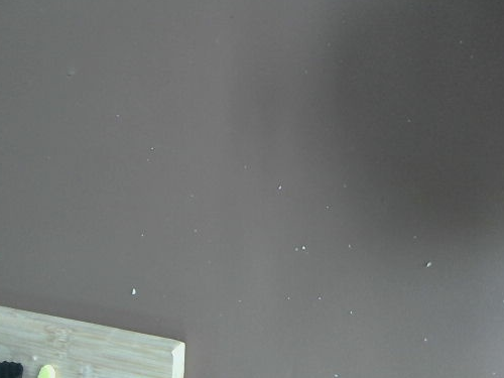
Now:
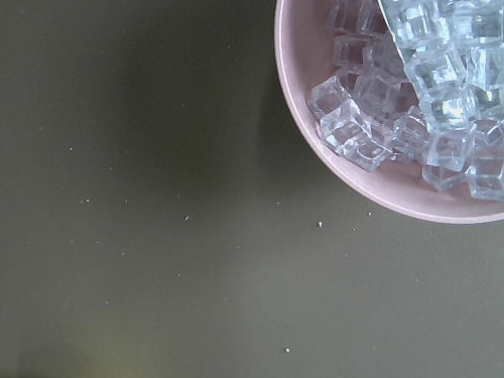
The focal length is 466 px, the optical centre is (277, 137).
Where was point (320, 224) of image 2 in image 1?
out of view
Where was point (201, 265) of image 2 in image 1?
[454, 326]
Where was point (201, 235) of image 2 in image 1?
[450, 286]
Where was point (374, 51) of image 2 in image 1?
out of view
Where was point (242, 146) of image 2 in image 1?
[494, 166]
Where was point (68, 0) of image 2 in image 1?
[265, 21]
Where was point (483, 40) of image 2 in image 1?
out of view
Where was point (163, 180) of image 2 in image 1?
[394, 218]
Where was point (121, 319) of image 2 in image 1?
out of view
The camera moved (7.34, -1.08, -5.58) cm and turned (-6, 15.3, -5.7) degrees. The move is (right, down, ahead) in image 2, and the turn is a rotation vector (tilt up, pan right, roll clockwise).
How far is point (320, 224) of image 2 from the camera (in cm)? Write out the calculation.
In image 1: out of view, so can't triangulate
Depth by eye: about 34.8 cm
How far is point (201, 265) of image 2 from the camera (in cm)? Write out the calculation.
In image 1: (454, 326)
Lens distortion: small
Without the rotation = (454, 326) rotated by (6, -15.3, 5.7) degrees = (303, 272)
Parallax in x = 303 - 201 = 102 px
Pixels from centre = 303 - 277 = 26 px
Depth = (focal length * move right - pixels from centre * move ahead) / parallax = (466 * 7.34 - 26 * (-5.58)) / 102 = (3420.44 - (-145.08)) / 102 = 3565.52 / 102 = 35.0 cm
